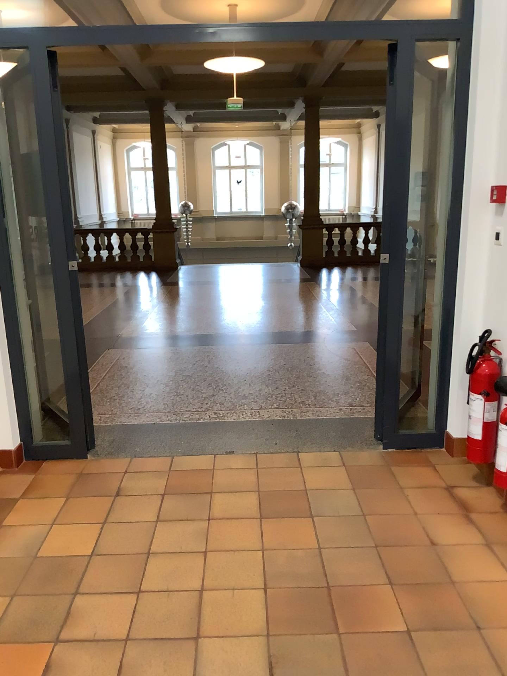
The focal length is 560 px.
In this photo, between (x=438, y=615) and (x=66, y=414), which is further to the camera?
(x=66, y=414)

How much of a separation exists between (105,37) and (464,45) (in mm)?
1843

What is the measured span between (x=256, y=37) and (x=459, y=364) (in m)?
2.09

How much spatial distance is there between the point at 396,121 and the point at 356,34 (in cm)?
48

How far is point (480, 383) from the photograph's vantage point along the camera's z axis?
2.76 meters

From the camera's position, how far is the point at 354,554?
243cm

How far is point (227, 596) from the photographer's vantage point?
219 centimetres

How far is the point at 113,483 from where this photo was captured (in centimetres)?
307

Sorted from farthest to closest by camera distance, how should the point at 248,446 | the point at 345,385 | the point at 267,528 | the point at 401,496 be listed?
the point at 345,385, the point at 248,446, the point at 401,496, the point at 267,528

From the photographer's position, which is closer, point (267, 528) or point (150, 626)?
point (150, 626)

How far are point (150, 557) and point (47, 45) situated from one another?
255 cm

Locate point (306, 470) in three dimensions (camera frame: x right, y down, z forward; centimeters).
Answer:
(31, 79, 319)

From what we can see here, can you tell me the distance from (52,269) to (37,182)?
1.86 feet

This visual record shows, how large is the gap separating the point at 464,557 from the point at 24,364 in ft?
8.42

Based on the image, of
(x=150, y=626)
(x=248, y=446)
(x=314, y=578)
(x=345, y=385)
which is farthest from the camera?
(x=345, y=385)

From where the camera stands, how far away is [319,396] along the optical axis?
4340 mm

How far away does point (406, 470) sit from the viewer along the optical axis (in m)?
3.16

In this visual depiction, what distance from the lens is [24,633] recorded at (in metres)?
2.03

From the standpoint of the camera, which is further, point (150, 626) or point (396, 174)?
point (396, 174)

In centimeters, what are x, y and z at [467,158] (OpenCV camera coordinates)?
(112, -90, 293)

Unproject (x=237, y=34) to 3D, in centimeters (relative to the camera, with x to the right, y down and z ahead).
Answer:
(-8, -156, 296)

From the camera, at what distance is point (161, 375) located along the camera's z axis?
4.86 meters

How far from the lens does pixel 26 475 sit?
3.16m
